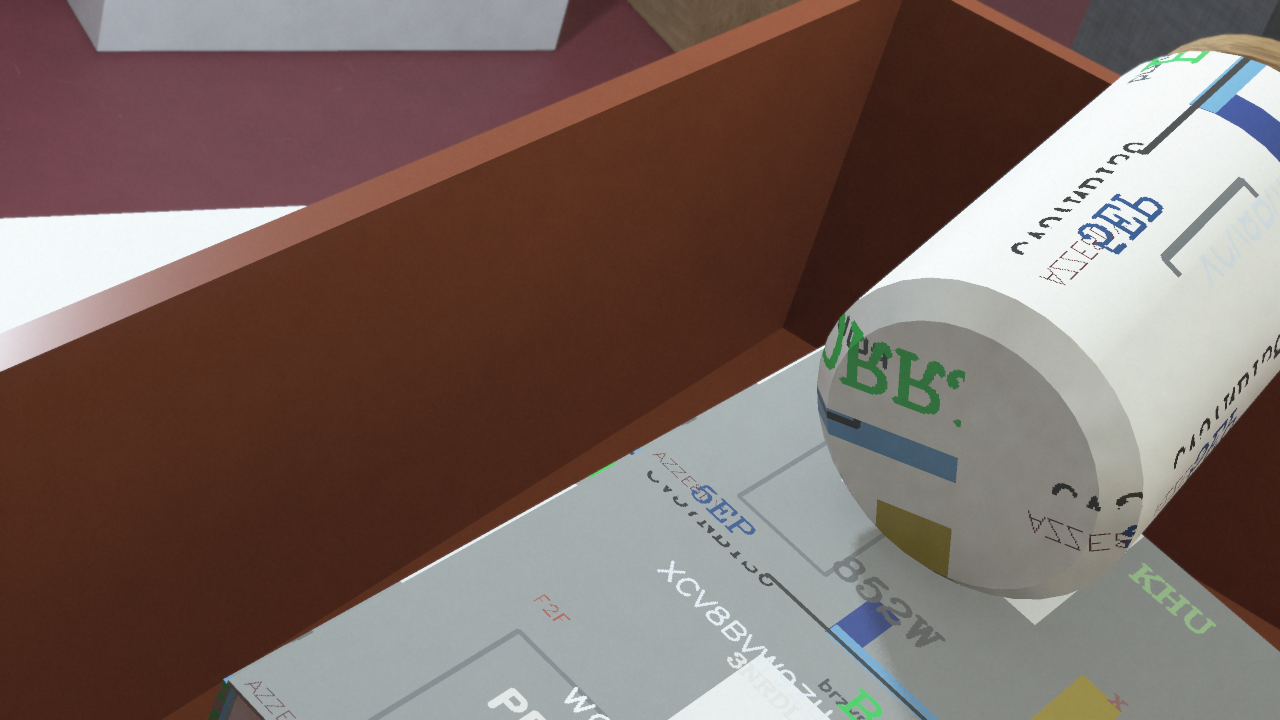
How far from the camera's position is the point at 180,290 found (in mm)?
390

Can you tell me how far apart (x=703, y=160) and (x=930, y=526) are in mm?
146

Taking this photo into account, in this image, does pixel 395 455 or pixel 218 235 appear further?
pixel 218 235

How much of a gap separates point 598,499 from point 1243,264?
0.136 m

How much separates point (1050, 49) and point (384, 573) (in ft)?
0.736

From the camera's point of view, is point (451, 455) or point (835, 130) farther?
point (835, 130)

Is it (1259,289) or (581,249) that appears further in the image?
(581,249)

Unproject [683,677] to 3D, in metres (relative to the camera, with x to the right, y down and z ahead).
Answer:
(0.008, 0.058, 0.405)

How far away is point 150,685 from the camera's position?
45.5 centimetres

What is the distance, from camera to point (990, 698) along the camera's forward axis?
0.430 m

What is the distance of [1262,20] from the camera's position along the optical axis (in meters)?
2.102

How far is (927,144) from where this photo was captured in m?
0.615

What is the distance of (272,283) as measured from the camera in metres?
0.413

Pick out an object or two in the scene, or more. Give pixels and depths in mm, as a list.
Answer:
- jar [1072, 332]: 403 mm

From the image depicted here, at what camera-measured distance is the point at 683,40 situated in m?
2.575

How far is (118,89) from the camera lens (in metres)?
2.190

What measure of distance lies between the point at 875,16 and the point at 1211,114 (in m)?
0.147

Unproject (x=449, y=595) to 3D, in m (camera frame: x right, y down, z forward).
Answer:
(-0.034, 0.042, 0.399)
